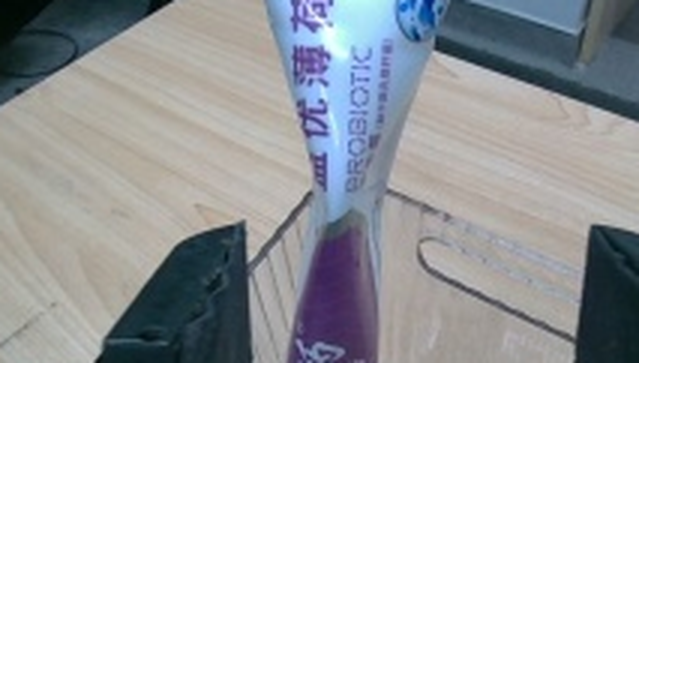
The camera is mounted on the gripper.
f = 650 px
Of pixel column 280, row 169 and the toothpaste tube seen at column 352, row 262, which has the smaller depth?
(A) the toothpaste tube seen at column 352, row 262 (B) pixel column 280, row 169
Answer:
A
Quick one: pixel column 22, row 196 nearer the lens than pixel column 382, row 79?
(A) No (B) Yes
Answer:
A
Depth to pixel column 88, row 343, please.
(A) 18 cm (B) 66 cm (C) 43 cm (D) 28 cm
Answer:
D
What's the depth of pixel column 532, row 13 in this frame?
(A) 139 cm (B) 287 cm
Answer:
A
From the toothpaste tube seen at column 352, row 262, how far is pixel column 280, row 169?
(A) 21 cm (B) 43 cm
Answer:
A
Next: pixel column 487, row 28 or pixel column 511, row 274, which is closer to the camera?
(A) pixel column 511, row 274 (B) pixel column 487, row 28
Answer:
A
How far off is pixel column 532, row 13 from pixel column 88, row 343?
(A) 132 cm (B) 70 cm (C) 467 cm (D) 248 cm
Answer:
A
